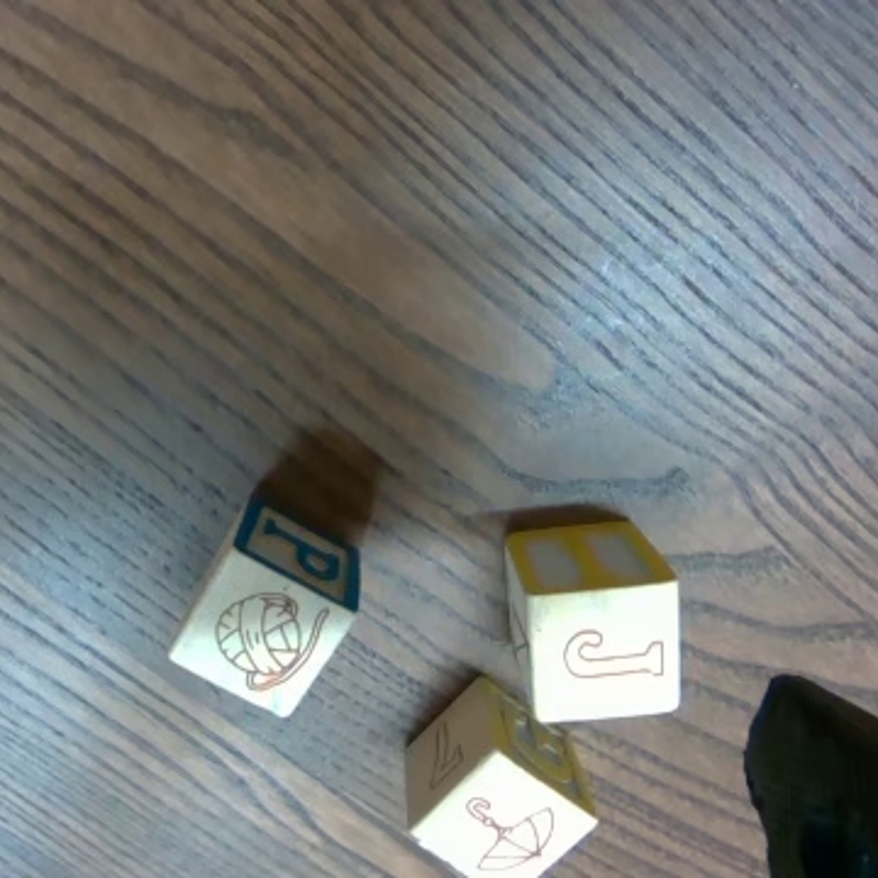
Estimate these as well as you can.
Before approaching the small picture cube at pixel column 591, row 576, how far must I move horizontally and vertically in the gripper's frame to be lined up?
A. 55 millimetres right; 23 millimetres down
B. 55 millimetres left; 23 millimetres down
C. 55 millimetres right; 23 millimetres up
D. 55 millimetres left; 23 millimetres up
A.
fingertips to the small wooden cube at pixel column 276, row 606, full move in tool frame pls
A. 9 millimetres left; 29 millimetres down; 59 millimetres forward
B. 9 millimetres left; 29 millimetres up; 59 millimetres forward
A.
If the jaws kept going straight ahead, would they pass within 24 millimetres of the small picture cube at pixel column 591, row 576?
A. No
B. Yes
A.
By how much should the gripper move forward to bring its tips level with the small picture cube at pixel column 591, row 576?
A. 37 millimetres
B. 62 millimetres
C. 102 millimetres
B.
